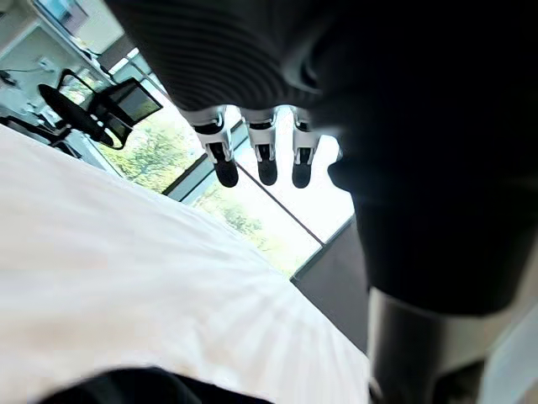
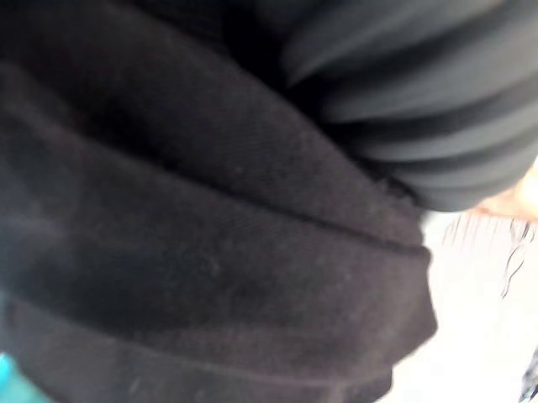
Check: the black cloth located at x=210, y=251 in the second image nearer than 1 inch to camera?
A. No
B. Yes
A
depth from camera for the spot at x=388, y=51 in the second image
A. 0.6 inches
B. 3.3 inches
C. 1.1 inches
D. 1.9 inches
D
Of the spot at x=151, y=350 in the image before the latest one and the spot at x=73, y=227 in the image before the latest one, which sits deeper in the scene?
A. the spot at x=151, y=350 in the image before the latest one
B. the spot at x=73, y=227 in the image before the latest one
B
